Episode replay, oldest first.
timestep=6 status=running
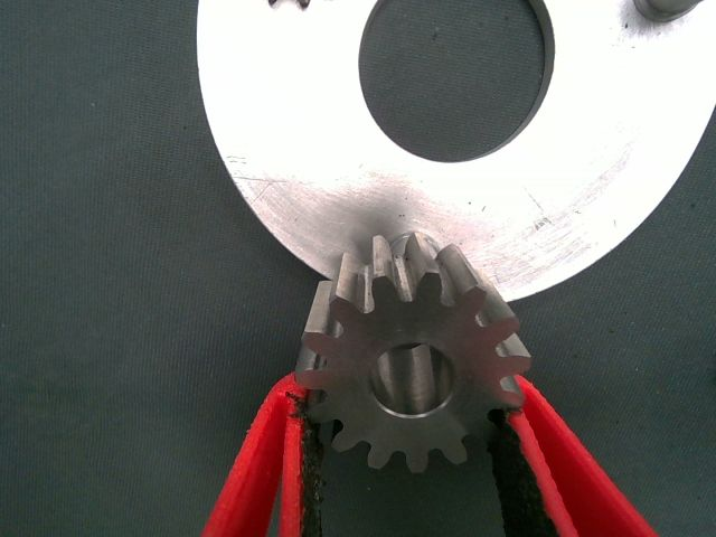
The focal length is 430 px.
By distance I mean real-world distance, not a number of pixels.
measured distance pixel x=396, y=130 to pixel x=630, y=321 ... 9.4 cm
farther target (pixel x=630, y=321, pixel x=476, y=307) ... pixel x=630, y=321
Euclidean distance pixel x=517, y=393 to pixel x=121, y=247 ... 12.1 cm
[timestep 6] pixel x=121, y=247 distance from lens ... 13.4 cm
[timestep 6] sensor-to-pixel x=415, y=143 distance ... 12.0 cm
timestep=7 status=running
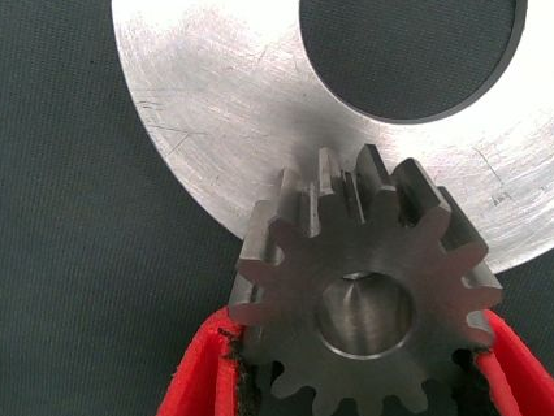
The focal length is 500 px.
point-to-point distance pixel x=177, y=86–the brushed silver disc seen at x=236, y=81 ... 1.3 cm
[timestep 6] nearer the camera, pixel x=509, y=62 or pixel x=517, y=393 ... pixel x=517, y=393
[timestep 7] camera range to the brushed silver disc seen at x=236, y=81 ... 11.4 cm
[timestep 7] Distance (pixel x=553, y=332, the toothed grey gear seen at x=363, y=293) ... 8.0 cm
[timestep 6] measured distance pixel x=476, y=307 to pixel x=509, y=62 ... 7.7 cm
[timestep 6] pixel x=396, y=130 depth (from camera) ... 11.9 cm
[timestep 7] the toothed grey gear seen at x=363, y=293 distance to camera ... 8.9 cm
